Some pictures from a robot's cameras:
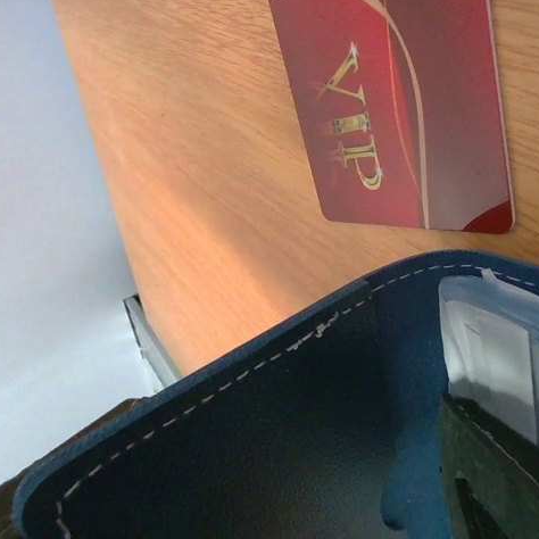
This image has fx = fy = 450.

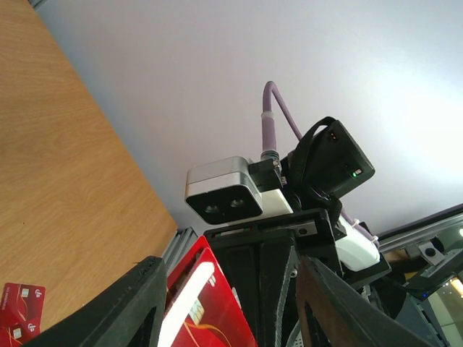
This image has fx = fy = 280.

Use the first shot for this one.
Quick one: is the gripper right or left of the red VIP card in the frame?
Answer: left
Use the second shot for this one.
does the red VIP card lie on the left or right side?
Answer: left
